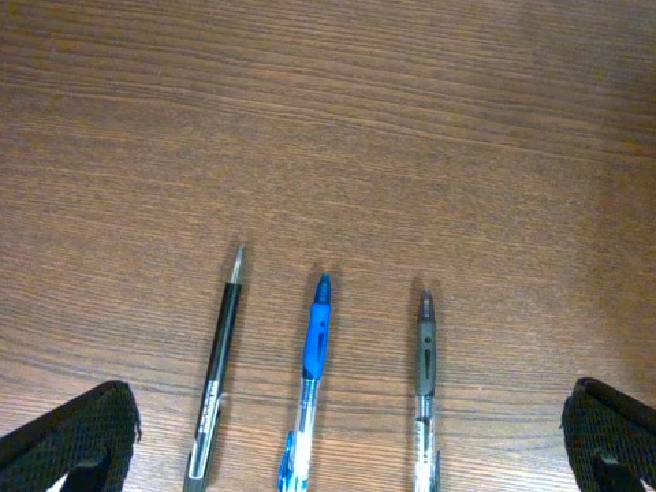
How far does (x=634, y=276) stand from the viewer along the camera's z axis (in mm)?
241

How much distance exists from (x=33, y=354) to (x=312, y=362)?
0.16 m

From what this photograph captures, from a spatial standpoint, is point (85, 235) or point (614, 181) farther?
point (85, 235)

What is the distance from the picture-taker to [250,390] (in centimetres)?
25.4

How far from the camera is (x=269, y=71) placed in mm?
262

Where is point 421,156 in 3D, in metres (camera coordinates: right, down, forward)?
(0.054, -0.052, 0.253)

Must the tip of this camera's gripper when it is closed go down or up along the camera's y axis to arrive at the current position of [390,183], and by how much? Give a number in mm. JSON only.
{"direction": "up", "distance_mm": 70}

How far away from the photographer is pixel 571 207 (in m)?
0.25

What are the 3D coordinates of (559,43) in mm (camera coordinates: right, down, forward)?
(136, -119, 250)

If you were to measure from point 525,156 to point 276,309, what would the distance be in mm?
168

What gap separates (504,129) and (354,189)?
94mm

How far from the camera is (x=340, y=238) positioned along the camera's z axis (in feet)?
0.83

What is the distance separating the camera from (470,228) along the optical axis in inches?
9.81

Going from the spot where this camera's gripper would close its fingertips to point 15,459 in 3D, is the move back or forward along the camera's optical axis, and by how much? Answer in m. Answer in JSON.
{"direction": "back", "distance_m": 0.029}

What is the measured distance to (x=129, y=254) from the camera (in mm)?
263

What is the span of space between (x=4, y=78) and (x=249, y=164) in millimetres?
155

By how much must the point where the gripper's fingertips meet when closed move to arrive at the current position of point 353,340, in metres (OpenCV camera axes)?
(0.009, 0.020, 0.156)

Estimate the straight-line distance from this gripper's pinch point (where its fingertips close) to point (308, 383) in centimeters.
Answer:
15.5

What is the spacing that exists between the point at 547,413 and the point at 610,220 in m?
0.12

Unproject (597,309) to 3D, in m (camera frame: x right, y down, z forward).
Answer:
(0.154, 0.036, 0.242)

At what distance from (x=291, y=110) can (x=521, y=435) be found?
0.23 m

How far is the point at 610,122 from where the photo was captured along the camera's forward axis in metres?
0.25

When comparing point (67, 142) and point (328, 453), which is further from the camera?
point (67, 142)

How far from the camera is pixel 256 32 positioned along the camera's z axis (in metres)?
0.26
